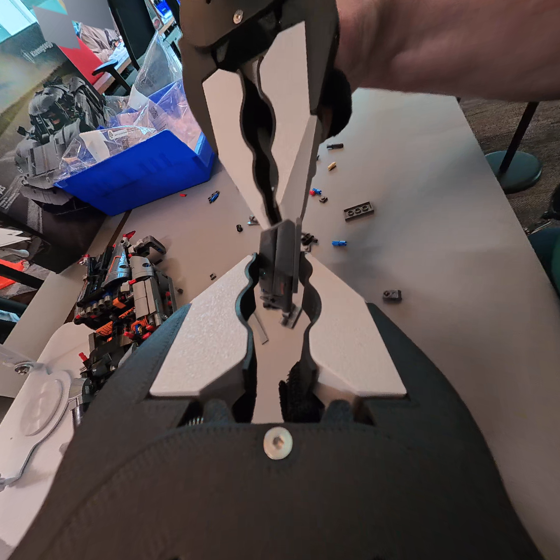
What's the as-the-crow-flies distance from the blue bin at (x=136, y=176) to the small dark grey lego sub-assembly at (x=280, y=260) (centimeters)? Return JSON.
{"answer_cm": 43.3}
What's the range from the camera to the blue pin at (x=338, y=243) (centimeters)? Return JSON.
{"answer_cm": 25.5}
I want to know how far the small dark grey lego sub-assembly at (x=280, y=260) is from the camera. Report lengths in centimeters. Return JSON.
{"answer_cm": 12.2}
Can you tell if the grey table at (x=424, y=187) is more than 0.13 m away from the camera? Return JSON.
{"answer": true}
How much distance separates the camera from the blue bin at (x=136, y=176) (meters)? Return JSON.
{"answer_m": 0.422}
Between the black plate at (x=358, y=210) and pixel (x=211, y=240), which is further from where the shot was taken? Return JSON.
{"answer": "pixel (x=211, y=240)"}
